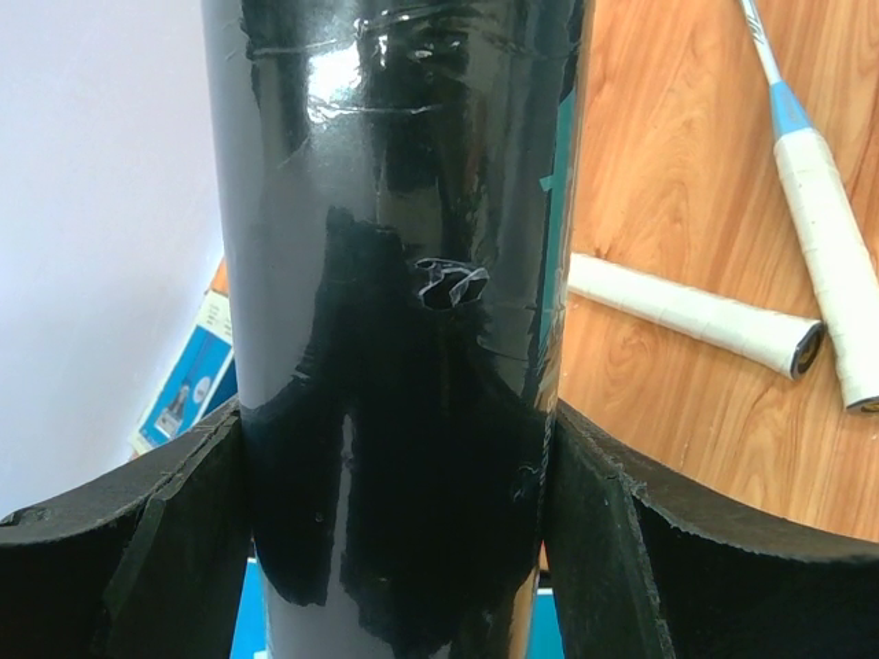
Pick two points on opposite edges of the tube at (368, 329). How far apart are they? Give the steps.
Actual size: about 5.9 cm
Opposite edges: (234, 329), (561, 329)
Size in the image = 561 - 234 = 327 px
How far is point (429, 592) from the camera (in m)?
0.108
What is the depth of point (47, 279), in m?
0.634
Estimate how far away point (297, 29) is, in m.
0.081
